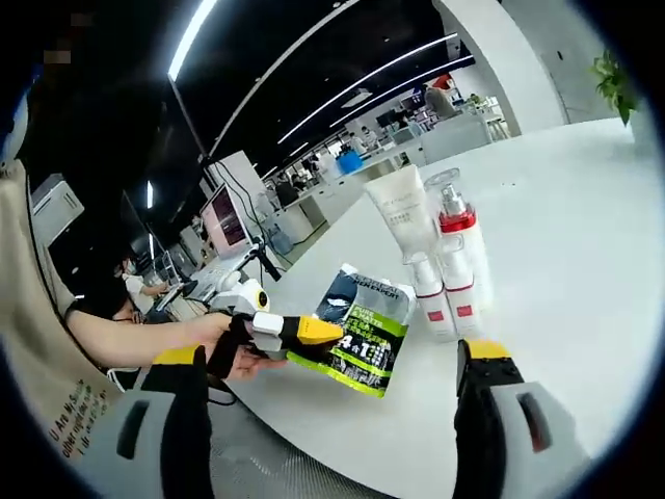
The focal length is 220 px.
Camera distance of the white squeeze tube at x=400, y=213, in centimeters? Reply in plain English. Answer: The white squeeze tube at x=400, y=213 has a depth from the camera of 21.0 centimeters.
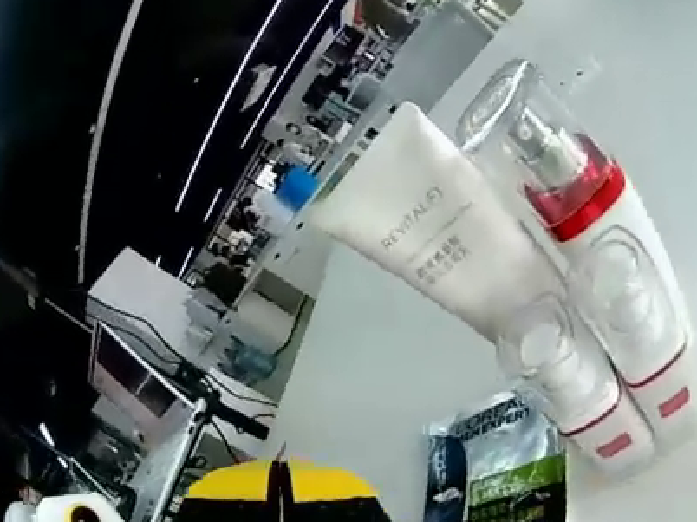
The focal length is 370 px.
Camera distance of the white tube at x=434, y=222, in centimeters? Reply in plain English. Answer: The white tube at x=434, y=222 has a depth from the camera of 12.7 centimeters.
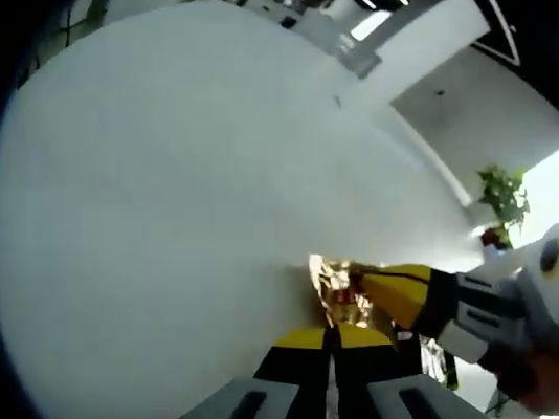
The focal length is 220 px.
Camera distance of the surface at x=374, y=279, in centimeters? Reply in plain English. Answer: The surface at x=374, y=279 has a depth from the camera of 12.7 centimeters.
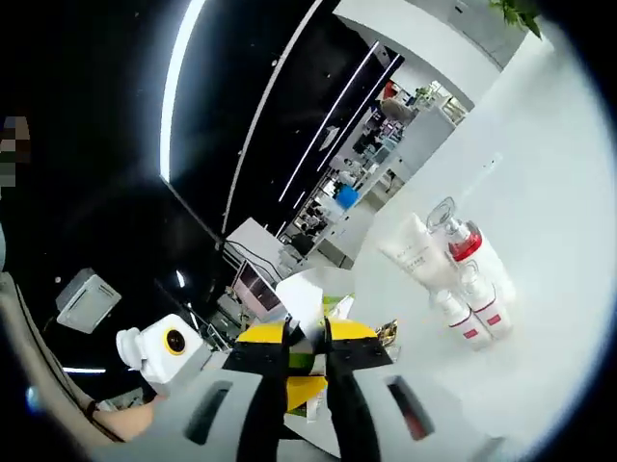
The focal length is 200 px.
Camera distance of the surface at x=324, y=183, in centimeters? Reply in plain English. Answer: The surface at x=324, y=183 has a depth from the camera of 573.7 centimeters.
